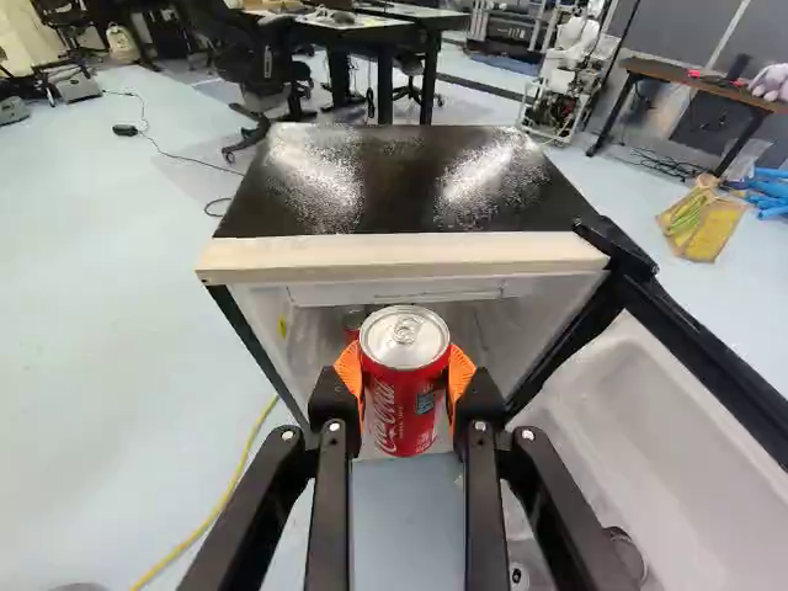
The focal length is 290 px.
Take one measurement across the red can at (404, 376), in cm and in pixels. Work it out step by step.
Real size ≈ 10.7 cm
Endpoints: (404, 305), (404, 456)
Size in the image = 456 − 305 = 151 px
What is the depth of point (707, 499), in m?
0.27
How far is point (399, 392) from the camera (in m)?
0.17
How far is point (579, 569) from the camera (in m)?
0.08
